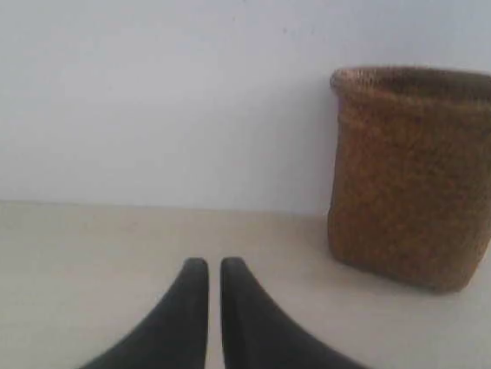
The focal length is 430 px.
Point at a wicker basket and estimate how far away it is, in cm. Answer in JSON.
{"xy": [413, 174], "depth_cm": 45.7}
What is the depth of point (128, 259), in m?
0.545
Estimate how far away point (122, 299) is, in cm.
47.0
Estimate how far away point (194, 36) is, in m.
0.580
